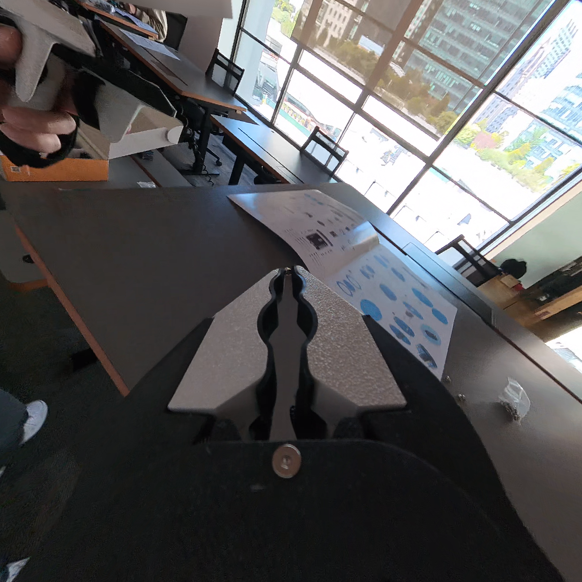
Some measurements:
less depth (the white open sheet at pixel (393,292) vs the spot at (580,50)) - the white open sheet at pixel (393,292)
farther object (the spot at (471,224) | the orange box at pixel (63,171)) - the spot at (471,224)
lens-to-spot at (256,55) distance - 3.83 meters
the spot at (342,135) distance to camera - 3.50 meters
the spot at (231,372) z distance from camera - 0.07 meters
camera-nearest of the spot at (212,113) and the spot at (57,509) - the spot at (57,509)
